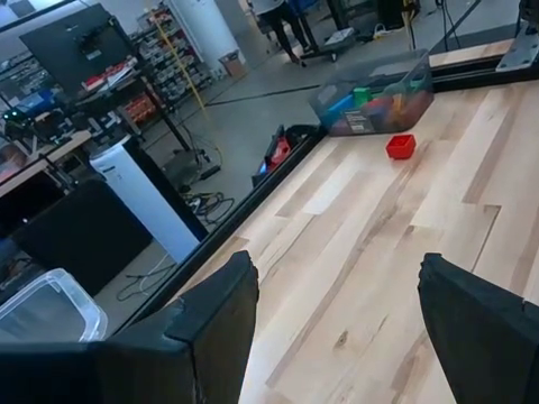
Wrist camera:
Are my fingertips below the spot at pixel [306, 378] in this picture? no
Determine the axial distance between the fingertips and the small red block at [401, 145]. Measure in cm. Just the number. 42.3
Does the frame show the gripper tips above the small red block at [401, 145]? no
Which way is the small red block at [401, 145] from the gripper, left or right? right
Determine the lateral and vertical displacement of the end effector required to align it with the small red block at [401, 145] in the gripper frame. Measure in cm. 12.4 right, then 4.1 down
